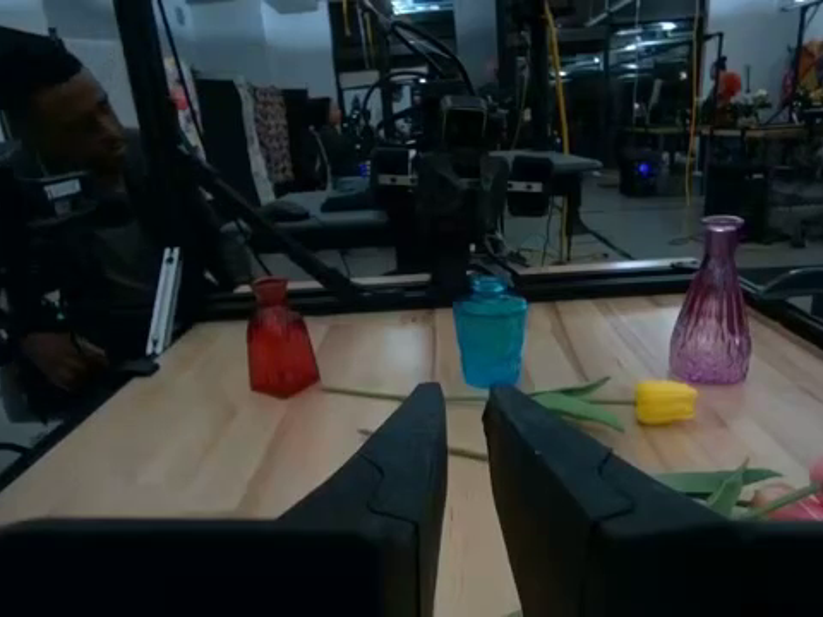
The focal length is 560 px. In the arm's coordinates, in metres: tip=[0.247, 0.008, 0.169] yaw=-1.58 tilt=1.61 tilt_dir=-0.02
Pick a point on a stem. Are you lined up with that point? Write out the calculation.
Stem: at (806, 491)
Where the gripper would land if lowered vertically: below the image
Error right in the image ≈ 0.196 m
Error up in the image ≈ 0.163 m
Image right, in the arm's axes = (cos(yaw), sin(yaw)) = (cos(-1.58), sin(-1.58)) = (-0.009, -1.000)
Image up, in the arm's axes = (-sin(yaw), cos(yaw)) = (1.000, -0.009)
Move = error right × image right + error up × image up = 0.196 × (-0.009, -1.000) + 0.163 × (1.000, -0.009) = (0.161, -0.197) m
New position = tip + move = (0.247, 0.008) + (0.161, -0.197) = (0.408, -0.189) m
Length of the move = √(0.161² + (-0.197)²) = 0.254 m
Lined up (within 0.02 m)? 0.254 ≥ 0.02, so no
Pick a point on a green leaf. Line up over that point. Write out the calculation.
Green leaf: at (570, 403)
Where the gripper would land if lowered vertically: below the image
Error right in the image ≈ 0.103 m
Error up in the image ≈ 0.321 m
Image right, in the arm's axes = (cos(yaw), sin(yaw)) = (cos(-1.58), sin(-1.58)) = (-0.009, -1.000)
Image up, in the arm's axes = (-sin(yaw), cos(yaw)) = (1.000, -0.009)
Move = error right × image right + error up × image up = 0.103 × (-0.009, -1.000) + 0.321 × (1.000, -0.009) = (0.320, -0.106) m
New position = tip + move = (0.247, 0.008) + (0.320, -0.106) = (0.567, -0.098) m
Length of the move = √(0.320² + (-0.106)²) = 0.337 m
Lined up before the move (within 0.02 m)? 0.337 ≥ 0.02, so no
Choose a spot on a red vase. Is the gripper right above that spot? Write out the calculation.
Red vase: at (283, 371)
Where the gripper would land if lowered vertically: below the image
Error right in the image ≈ -0.151 m
Error up in the image ≈ 0.389 m
Image right, in the arm's axes = (cos(yaw), sin(yaw)) = (cos(-1.58), sin(-1.58)) = (-0.009, -1.000)
Image up, in the arm's axes = (-sin(yaw), cos(yaw)) = (1.000, -0.009)
Move = error right × image right + error up × image up = -0.151 × (-0.009, -1.000) + 0.389 × (1.000, -0.009) = (0.390, 0.147) m
New position = tip + move = (0.247, 0.008) + (0.390, 0.147) = (0.637, 0.155) m
Length of the move = √(0.390² + 0.147²) = 0.417 m
Lined up (within 0.02 m)? 0.417 ≥ 0.02, so no
